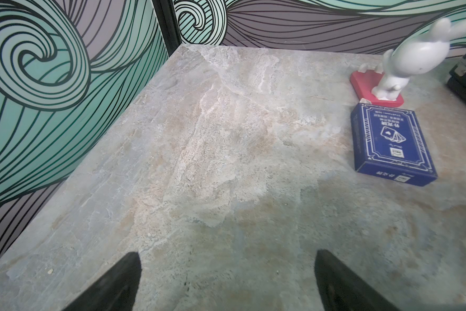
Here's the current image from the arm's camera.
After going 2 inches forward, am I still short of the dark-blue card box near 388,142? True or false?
True
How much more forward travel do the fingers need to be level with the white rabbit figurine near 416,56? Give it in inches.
5.9 inches
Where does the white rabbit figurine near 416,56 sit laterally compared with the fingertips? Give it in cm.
Right by 20.1 centimeters
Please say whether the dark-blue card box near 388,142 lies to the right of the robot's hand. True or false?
True
